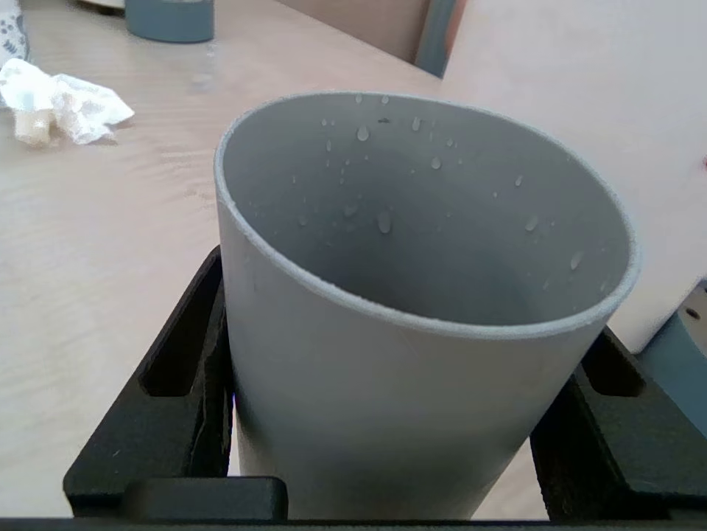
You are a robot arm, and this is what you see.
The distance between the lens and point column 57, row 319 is 0.250 m.
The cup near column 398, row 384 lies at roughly 0.058 m from the camera.
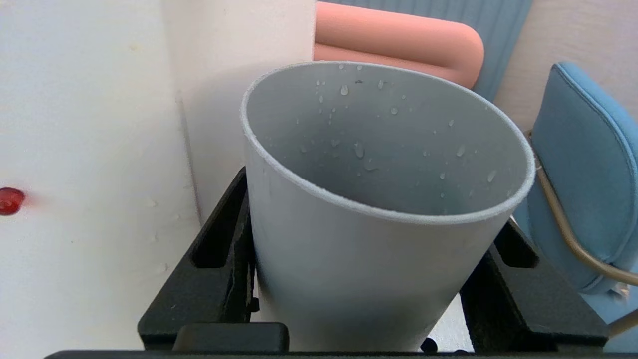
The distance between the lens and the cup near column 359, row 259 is 0.063 m.
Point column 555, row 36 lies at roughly 0.904 m from the camera.
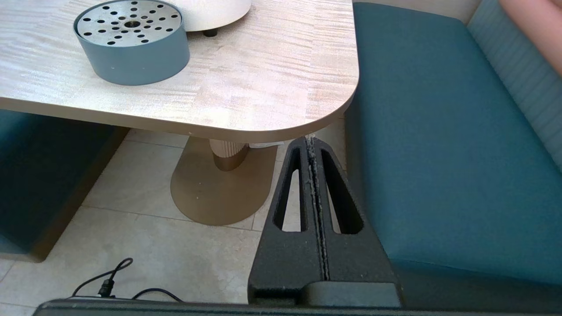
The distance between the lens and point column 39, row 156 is 0.767 m.
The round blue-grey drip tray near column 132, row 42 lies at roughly 0.312 m from the camera.
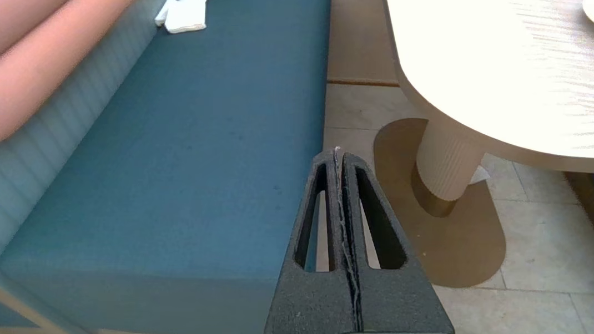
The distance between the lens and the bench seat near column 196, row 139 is 0.774 m.
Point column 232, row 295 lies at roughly 0.610 m from the camera.
